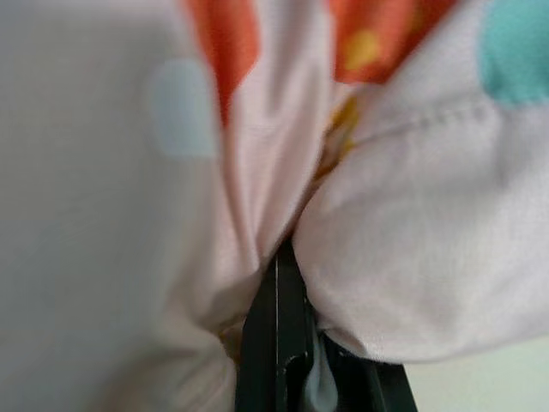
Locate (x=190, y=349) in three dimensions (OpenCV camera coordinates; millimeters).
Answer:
(-18, 32, 75)

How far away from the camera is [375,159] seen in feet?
0.225

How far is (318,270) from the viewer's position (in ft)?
0.229

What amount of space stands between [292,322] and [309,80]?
1.89 inches

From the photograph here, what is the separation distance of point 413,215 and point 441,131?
1.7cm

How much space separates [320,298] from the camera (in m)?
0.068

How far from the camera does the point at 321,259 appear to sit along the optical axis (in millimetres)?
70

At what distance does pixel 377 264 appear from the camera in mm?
64

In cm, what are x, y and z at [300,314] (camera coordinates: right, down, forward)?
(0.5, 2.2, 6.7)

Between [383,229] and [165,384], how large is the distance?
0.054m

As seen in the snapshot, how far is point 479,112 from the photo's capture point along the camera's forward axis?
0.065 meters

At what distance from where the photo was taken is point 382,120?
0.070m

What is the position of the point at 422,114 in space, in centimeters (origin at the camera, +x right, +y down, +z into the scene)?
(2.9, -1.7, 6.7)

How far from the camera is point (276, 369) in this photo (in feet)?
0.206

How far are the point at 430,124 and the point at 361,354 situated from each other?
0.045 meters

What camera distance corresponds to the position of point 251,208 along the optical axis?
3.11 inches
